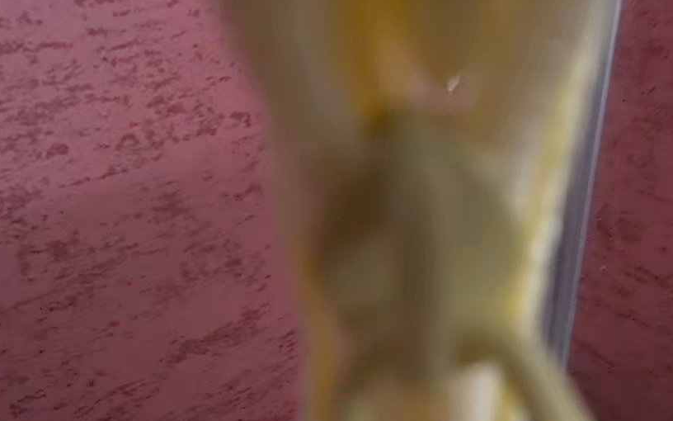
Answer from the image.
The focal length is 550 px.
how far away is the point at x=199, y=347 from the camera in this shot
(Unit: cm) 41.5 centimeters
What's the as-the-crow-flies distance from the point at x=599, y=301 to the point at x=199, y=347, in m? 0.523 meters
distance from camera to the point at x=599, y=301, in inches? 27.0 inches
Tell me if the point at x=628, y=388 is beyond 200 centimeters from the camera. nope
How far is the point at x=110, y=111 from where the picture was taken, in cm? 34.0 centimeters
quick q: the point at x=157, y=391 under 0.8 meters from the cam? yep
